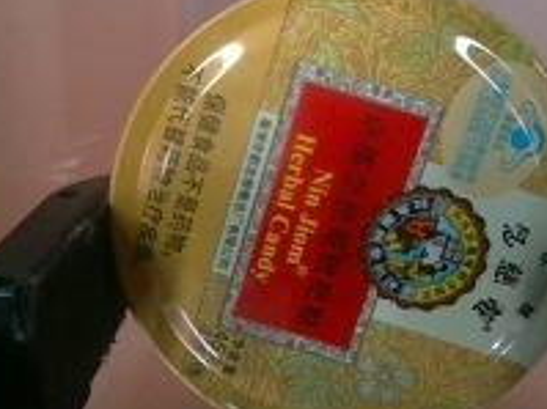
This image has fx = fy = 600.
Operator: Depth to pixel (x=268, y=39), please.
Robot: 78 millimeters
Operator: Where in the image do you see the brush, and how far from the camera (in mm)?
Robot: Not in view
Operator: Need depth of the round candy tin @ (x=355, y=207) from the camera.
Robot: 82 millimeters
